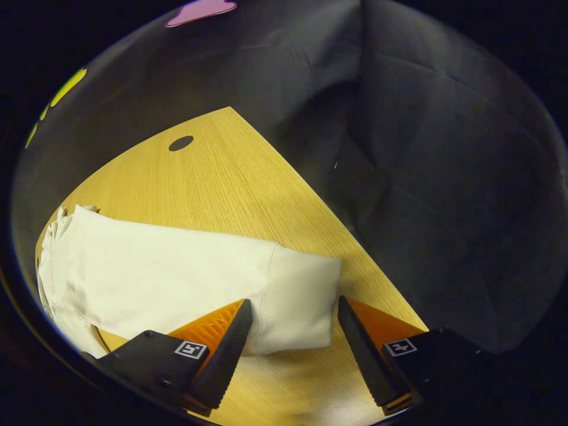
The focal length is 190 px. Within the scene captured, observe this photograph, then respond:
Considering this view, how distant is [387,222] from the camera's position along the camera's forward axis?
46.8 cm

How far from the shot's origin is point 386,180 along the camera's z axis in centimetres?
43.5

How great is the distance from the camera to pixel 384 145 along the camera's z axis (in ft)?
1.31

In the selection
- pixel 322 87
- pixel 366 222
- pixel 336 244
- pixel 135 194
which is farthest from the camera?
pixel 366 222

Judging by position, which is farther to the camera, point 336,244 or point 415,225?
point 415,225

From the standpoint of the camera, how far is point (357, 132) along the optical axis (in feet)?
1.54

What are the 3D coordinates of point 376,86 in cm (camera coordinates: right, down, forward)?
(23.1, -38.0, 34.3)

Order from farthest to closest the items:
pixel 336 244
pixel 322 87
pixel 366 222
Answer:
pixel 366 222 → pixel 322 87 → pixel 336 244

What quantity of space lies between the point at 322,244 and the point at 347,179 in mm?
483

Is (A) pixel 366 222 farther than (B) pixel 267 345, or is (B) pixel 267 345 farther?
(A) pixel 366 222

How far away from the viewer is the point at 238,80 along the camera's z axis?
1.194 feet

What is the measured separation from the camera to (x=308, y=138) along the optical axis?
22.15 inches

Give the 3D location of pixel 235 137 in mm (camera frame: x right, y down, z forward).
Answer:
(-79, -137, 276)

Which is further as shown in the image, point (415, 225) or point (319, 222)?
point (415, 225)

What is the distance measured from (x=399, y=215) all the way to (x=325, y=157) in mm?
350

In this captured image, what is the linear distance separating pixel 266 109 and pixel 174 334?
1.838 ft

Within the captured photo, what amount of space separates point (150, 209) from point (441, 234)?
540mm

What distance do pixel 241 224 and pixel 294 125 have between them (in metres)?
0.46

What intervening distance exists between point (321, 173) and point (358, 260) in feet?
1.99

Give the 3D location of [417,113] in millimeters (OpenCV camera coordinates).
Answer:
(290, -255, 287)

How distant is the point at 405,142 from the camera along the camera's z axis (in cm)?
34.5

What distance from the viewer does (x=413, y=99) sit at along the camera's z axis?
0.28 metres

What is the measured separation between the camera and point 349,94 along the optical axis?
433 millimetres
